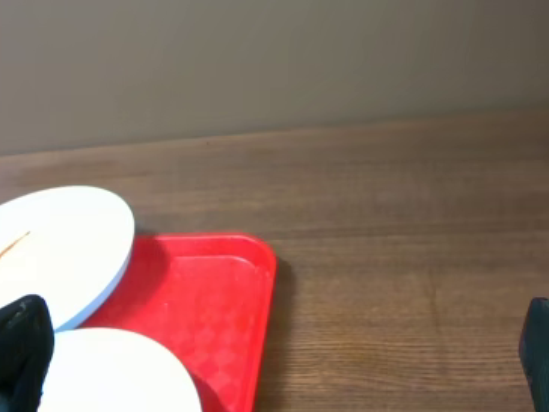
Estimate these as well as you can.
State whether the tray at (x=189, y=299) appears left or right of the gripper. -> left
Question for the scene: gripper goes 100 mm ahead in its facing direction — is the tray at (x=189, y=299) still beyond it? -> yes
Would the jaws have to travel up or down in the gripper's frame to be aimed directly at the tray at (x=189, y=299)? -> down
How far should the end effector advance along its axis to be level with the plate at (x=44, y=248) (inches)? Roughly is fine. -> 11 in
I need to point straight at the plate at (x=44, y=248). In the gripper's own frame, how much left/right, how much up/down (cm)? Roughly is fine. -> left 22 cm, down 19 cm
